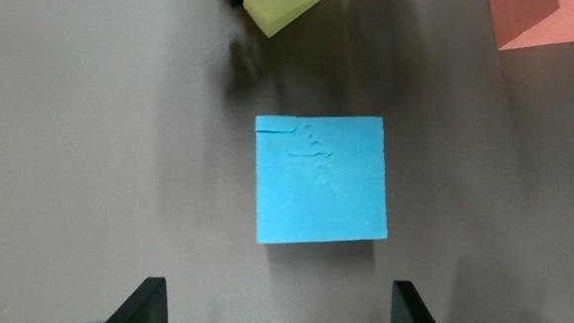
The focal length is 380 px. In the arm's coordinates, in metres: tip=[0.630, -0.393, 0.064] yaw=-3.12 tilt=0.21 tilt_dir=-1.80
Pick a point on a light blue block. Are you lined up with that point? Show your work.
Light blue block: pixel (321, 178)
Spot straight below the gripper: (281, 271)
Offset right in the image ≈ 0.020 m
Offset up in the image ≈ 0.054 m
Image right, in the arm's axes = (cos(yaw), sin(yaw)) = (cos(-3.12), sin(-3.12)) = (-1.000, -0.022)
Image up, in the arm's axes = (-sin(yaw), cos(yaw)) = (0.022, -1.000)
Move = offset right × image right + offset up × image up = 0.020 × (-1.000, -0.022) + 0.054 × (0.022, -1.000) = (-0.019, -0.054) m
New position = tip + move = (0.630, -0.393) + (-0.019, -0.054) = (0.611, -0.447) m
Length of the move = √((-0.019)² + (-0.054)²) = 0.057 m
Lined up (within 0.02 m)? 0.057 ≥ 0.02, so no
